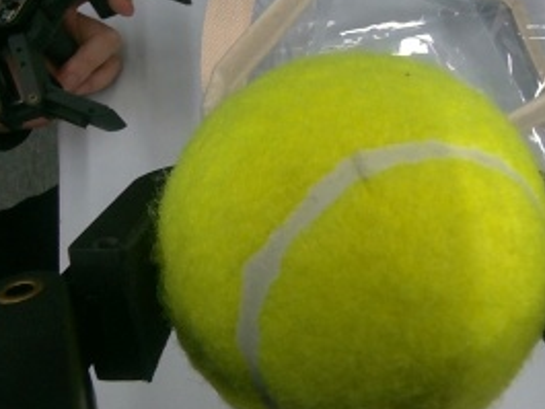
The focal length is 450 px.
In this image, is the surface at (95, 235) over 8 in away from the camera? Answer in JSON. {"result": false}
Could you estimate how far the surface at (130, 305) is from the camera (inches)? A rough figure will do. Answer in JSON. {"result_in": 3}
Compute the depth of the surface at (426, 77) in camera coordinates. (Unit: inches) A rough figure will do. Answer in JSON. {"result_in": 3}
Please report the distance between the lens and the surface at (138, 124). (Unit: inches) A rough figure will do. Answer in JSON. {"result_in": 15}
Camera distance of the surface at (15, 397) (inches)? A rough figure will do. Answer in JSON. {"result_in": 2}
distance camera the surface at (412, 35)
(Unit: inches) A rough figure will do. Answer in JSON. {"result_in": 14}
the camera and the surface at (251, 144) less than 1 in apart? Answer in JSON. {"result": false}
